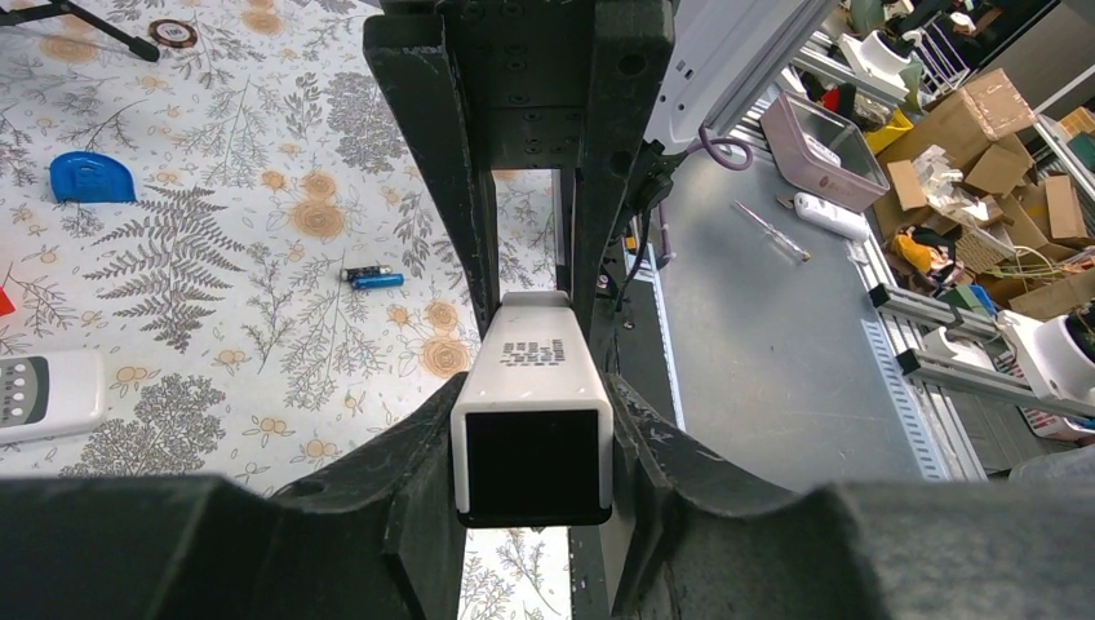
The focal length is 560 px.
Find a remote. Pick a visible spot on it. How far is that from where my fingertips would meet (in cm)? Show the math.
Where the fingertips would meet: at (541, 386), depth ~ 14.9 cm
Remote: at (51, 381), depth ~ 33.8 cm
Ahead = object depth - fingertip depth = 33.8 - 14.9 = 18.9 cm
Right of the fingertips ~ -30.5 cm
Down from the fingertips ~ 2.2 cm
Total distance = sqrt(ahead**2 + right**2 + down**2) = sqrt(18.9**2 + (-30.5)**2 + 2.2**2) = 35.9 cm
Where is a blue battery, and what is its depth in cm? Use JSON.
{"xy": [385, 280], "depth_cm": 48.4}
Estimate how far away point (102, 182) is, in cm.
41.7
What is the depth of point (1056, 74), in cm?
337.0
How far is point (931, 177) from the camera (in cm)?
279.8
